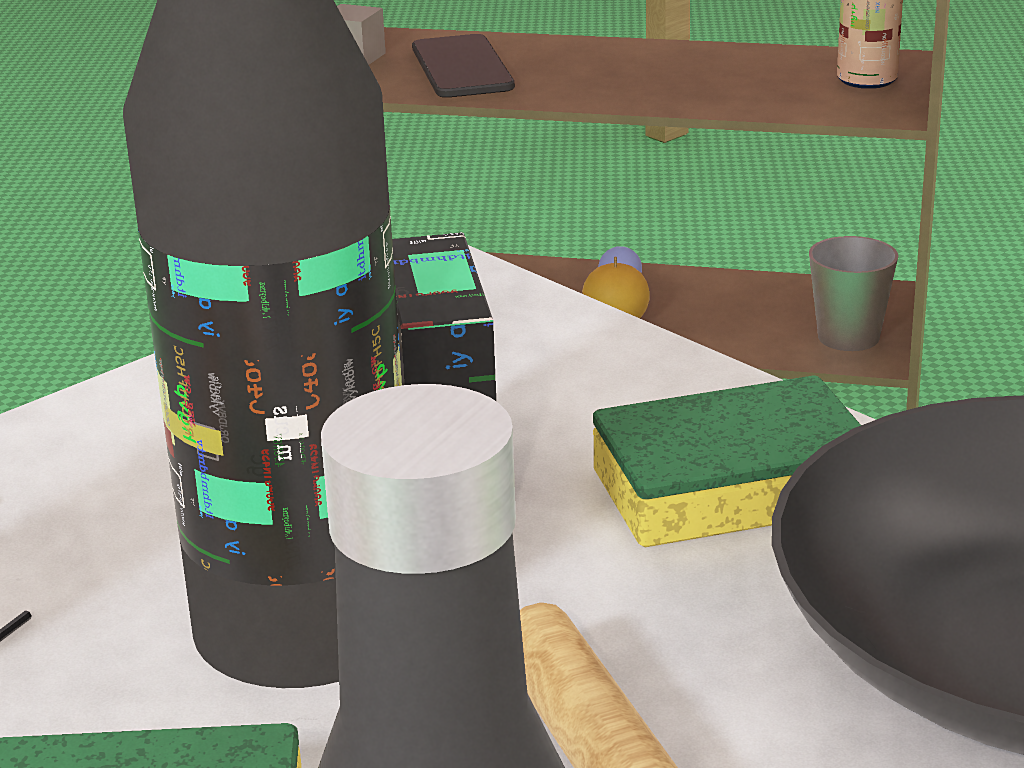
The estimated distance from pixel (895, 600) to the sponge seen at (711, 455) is 3.4 inches.
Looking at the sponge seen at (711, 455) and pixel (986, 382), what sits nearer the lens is the sponge seen at (711, 455).
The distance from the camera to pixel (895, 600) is 25.4 inches.
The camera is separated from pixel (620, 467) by 27.5 inches.
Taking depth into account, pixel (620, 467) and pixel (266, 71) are 8.9 inches apart.
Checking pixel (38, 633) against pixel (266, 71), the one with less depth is pixel (266, 71).
